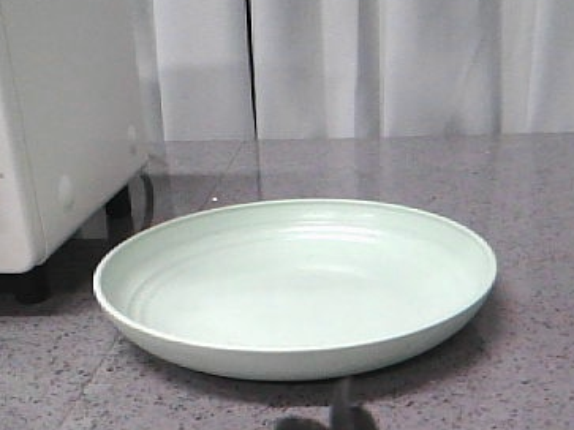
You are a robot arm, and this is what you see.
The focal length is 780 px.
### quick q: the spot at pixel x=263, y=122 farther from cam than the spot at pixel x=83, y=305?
yes

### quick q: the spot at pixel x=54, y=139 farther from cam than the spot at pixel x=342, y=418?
yes

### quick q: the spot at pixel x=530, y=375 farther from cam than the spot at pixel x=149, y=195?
no

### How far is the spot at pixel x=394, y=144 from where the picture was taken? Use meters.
0.73

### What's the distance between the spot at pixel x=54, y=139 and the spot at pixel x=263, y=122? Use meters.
0.37

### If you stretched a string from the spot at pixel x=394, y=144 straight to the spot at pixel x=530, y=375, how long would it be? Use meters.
0.42

